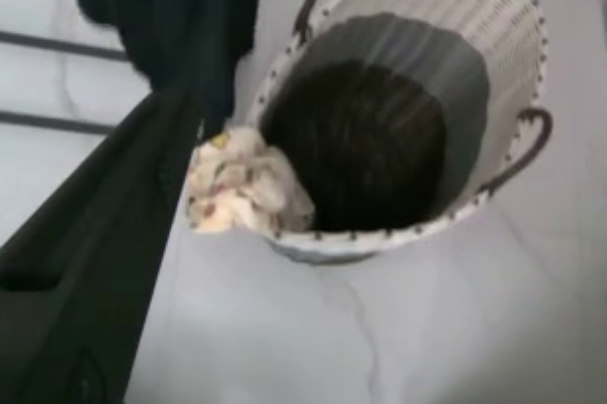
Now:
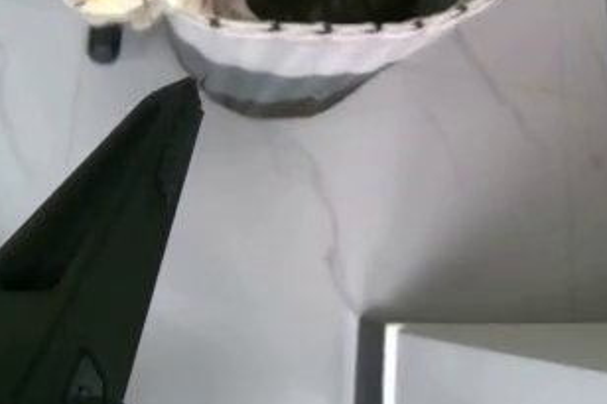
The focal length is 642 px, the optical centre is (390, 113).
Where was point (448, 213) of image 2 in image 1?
[473, 344]
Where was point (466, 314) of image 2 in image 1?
out of view
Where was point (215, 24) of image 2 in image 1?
[278, 236]
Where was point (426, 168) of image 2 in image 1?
[455, 304]
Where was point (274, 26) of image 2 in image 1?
[317, 236]
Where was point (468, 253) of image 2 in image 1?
[491, 380]
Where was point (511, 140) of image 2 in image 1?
[531, 279]
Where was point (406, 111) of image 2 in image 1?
[439, 255]
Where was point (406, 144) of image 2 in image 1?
[438, 284]
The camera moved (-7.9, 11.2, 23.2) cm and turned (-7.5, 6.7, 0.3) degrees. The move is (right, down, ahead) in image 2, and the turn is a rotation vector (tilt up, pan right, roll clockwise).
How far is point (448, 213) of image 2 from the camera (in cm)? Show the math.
In image 1: (473, 344)
Lens distortion: small
With the camera's turn undone = (473, 344) rotated by (7.5, -6.7, -0.3) degrees = (397, 251)
Parallax in x = 397 - 448 = -51 px
Pixels from centre = 397 - 390 = 7 px
Depth = (focal length × move right - pixels from centre × move ahead) / parallax = (642 × (-7.9) - 7 × 23.2) / (-51) = (-5071.8 - 162.4) / (-51) = -5234.2 / (-51) = 102.6 cm
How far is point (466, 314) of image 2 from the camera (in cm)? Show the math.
In image 1: out of view, so can't triangulate
Depth by eye ≈ 100.1 cm
